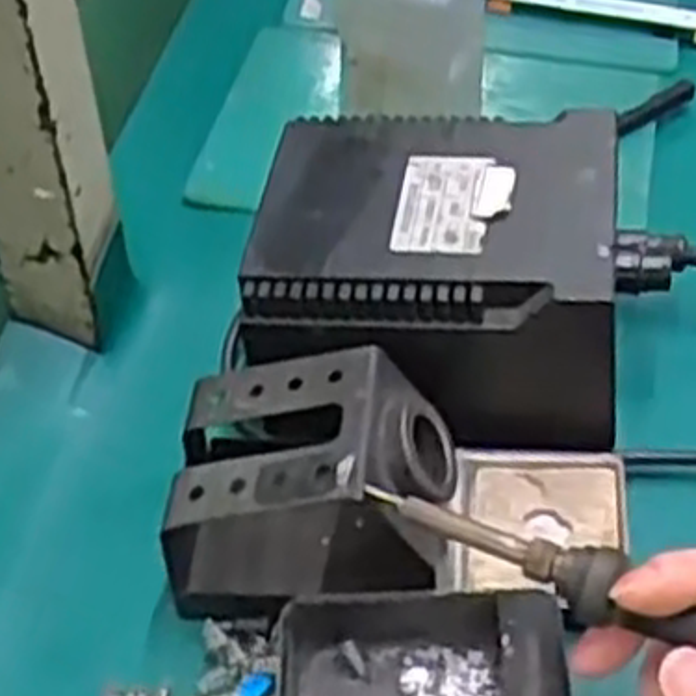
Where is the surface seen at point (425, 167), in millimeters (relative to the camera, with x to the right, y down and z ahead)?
(30, -70, 505)

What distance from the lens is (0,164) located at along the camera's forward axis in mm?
492

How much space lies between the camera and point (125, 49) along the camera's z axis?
88.0 centimetres

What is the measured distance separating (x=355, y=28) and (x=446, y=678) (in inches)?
11.46

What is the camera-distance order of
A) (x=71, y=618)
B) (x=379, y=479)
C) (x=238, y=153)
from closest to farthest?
(x=379, y=479)
(x=71, y=618)
(x=238, y=153)

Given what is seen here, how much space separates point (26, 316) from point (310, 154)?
13.9 cm

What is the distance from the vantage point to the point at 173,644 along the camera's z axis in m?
0.47

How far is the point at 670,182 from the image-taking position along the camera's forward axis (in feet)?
2.14

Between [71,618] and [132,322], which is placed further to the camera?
[132,322]

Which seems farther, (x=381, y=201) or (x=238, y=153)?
(x=238, y=153)

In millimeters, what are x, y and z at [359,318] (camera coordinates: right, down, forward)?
(4, -11, 475)

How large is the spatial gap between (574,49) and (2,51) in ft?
1.14

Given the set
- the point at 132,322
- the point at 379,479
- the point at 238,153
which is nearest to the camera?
the point at 379,479

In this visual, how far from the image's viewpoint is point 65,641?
1.554ft

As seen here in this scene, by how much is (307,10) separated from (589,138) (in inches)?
10.65

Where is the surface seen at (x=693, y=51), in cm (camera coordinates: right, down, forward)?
(18.8, -16.2, 69.2)

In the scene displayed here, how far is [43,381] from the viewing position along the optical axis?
1.797ft

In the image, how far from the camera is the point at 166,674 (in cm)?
45.8

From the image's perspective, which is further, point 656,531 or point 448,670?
point 656,531

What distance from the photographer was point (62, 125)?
48.1cm

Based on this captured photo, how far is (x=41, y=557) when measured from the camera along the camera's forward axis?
1.638 feet

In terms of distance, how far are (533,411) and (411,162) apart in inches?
4.24
